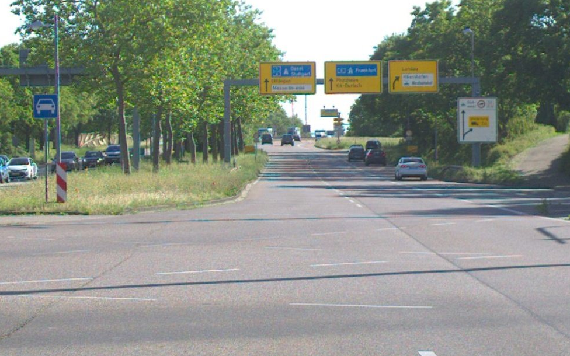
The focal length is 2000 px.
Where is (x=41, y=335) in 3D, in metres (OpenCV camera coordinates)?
(-2.05, 1.33, 16.87)

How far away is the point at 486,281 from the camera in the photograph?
79.6 feet

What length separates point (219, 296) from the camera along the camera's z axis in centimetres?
2111

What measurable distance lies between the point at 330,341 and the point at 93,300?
16.1 feet

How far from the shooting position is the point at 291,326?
17930 mm

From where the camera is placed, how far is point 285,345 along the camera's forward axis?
53.1 ft

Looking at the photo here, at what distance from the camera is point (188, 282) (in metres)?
23.8

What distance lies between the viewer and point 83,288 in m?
22.7

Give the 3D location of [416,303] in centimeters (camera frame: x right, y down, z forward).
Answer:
(134, 127, 2043)

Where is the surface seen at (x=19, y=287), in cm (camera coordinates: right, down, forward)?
(-303, 125, 2282)

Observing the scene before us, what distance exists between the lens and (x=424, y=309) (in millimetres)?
19851

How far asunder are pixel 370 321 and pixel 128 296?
344cm

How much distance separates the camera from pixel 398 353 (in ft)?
50.9

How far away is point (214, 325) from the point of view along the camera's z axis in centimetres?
1800
